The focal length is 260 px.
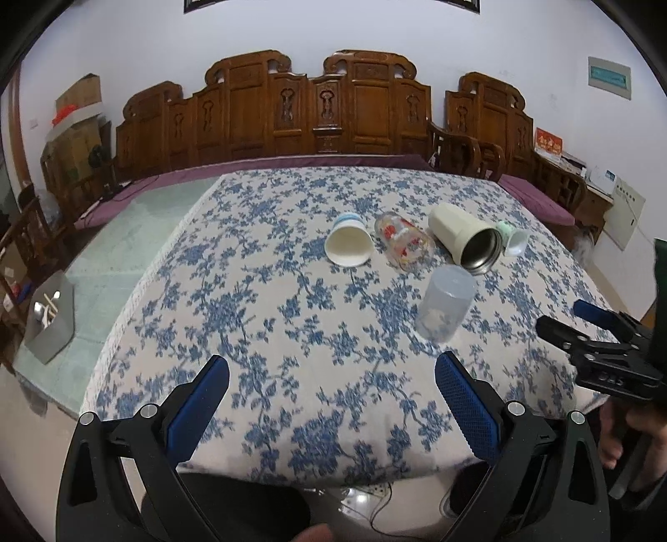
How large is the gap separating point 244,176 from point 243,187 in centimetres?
10.2

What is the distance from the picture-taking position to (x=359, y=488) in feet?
0.613

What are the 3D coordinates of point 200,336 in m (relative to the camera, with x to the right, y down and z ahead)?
(-0.172, 0.069, 0.296)

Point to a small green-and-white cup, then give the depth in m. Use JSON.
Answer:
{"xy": [513, 239], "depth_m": 0.418}

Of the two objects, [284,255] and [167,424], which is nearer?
[167,424]

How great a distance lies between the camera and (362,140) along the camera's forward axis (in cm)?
127.4

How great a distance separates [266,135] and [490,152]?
3.836 ft

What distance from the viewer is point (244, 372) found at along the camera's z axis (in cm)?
26.5

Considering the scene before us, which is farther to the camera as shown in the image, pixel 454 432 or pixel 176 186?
pixel 176 186

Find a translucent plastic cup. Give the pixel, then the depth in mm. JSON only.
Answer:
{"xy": [445, 304], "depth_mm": 257}

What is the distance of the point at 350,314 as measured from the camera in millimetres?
330

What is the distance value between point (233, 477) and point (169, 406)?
0.188 m

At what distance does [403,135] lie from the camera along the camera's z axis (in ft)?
4.112

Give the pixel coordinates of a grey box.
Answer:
(52,320)

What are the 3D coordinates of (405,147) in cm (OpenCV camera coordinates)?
(41.6, -78.4, 128.7)

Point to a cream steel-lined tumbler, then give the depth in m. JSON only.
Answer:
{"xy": [464, 238], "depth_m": 0.347}

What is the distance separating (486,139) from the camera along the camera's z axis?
1.220m

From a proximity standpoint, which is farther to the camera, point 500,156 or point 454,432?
point 500,156

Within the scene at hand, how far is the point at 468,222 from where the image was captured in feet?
1.177

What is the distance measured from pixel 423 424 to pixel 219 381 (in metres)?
0.212

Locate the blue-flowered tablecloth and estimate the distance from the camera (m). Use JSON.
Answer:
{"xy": [291, 334], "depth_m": 0.305}

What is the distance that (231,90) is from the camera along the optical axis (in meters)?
1.088

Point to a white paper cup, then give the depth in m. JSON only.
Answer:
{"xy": [349, 244], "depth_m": 0.384}
